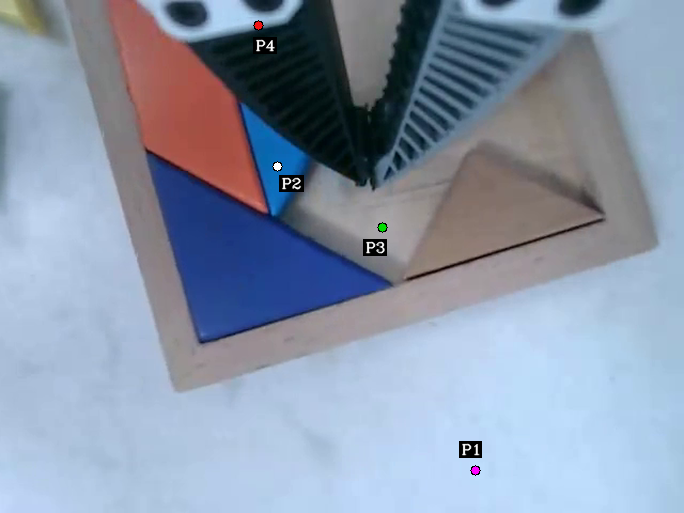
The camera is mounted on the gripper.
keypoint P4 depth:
0.076 meters
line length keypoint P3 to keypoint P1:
0.066 meters
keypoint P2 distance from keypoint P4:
0.043 meters
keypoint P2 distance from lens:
0.116 meters
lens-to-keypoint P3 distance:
0.122 meters
